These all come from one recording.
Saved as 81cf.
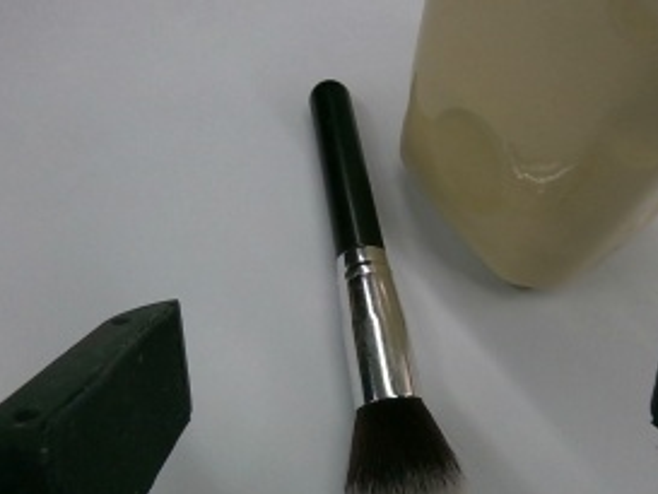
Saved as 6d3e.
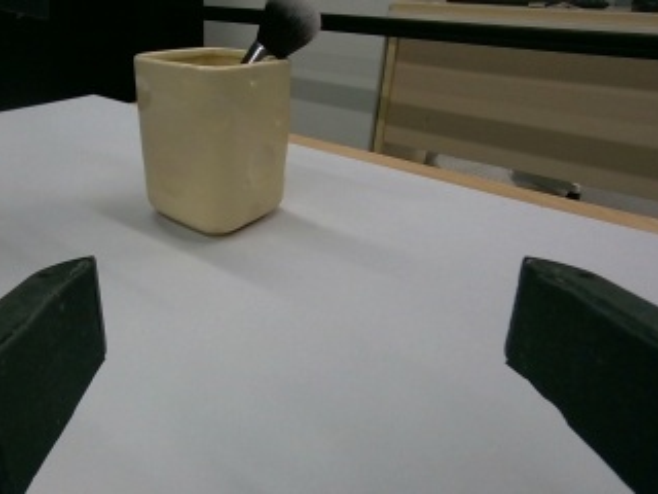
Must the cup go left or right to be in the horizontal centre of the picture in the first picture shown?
left
